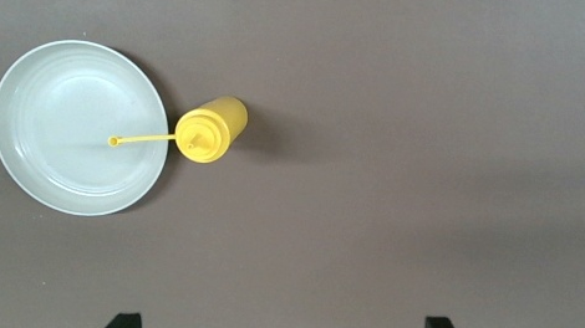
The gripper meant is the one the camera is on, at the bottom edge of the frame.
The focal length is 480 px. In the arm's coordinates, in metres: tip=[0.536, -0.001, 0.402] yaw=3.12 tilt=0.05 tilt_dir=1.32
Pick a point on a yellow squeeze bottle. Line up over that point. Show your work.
Yellow squeeze bottle: at (208, 131)
Where the gripper would land: (310, 146)
Offset right in the image: about -0.082 m
Offset up in the image: about 0.038 m
Image right, in the arm's axes = (cos(yaw), sin(yaw)) = (cos(3.12), sin(3.12)) = (-1.000, 0.022)
Image up, in the arm's axes = (-sin(yaw), cos(yaw)) = (-0.022, -1.000)
Move = offset right * image right + offset up * image up = -0.082 * (-1.000, 0.022) + 0.038 * (-0.022, -1.000) = (0.081, -0.040) m
Target = tip + move = (0.536, -0.001) + (0.081, -0.040) = (0.617, -0.041) m
Distance to move = sqrt(0.081^2 + (-0.040)^2) = 0.090 m
Already lined up (within 0.02 m)? 0.090 >= 0.02, so no
